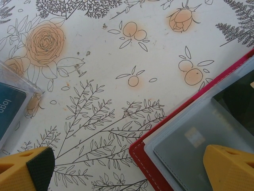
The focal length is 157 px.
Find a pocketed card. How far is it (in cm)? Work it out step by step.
Location: (194, 137)
Edges: (172, 175), (237, 121)
Apparent size = √((237 - 172)² + (175 - 121)²) = 85 px
Physical size ≈ 5.3 cm
Distance from the camera = focal length × physical size / apparent size = 157 × 5.3 / 85 = 9.8 cm
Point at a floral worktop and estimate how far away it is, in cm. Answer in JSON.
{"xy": [99, 59], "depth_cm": 12.7}
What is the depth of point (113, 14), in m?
0.129
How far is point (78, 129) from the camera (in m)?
0.124
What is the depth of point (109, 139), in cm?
11.8
